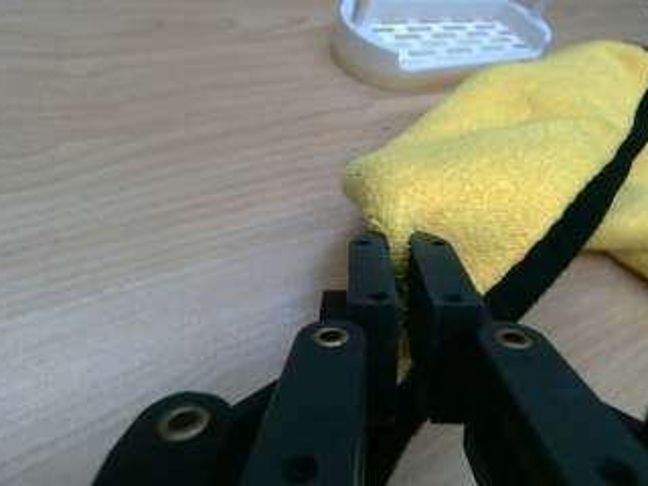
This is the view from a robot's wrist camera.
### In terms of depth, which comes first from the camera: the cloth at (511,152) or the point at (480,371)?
The point at (480,371)

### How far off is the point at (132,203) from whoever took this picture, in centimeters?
18.2 centimeters

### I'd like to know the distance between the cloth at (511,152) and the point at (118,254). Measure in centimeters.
14.7 centimeters

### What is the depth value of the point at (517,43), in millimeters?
313 millimeters

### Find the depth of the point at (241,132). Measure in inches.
8.6 inches

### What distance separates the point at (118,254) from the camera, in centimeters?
16.7 centimeters

